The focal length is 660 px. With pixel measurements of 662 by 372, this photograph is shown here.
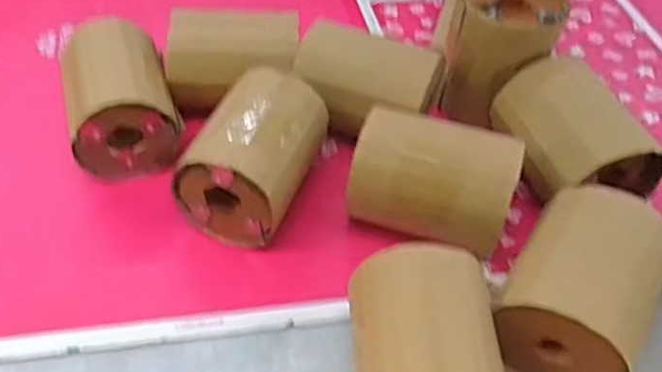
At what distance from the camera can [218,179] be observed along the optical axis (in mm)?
455

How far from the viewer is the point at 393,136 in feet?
1.549

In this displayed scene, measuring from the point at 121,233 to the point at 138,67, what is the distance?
0.134m

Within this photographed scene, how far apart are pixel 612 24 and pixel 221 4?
0.421m

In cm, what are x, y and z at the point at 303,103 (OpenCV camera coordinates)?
(-2.2, -6.2, 50.4)

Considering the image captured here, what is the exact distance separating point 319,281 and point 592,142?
8.51 inches

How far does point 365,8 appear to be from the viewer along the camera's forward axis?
29.23 inches

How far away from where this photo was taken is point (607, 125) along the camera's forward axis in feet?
1.636

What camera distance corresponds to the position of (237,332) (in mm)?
452

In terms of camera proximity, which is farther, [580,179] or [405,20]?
[405,20]

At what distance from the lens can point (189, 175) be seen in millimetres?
469

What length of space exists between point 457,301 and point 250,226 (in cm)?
16.4

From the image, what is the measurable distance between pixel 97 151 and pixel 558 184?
1.151ft

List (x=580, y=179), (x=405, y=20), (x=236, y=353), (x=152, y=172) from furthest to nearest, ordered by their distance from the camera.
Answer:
(x=405, y=20) > (x=152, y=172) > (x=580, y=179) > (x=236, y=353)

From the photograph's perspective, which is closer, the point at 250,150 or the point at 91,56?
the point at 250,150

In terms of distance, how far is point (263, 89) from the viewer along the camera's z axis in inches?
19.54

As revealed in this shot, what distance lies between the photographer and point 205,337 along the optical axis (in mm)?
447

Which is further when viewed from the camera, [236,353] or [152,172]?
[152,172]

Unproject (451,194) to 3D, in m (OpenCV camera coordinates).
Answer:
(0.081, 0.006, 0.465)

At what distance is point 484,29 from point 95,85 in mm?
312

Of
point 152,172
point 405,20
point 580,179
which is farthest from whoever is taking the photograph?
point 405,20

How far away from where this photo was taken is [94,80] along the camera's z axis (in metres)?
0.504

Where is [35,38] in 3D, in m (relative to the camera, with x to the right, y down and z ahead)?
(-0.309, -0.154, 0.665)
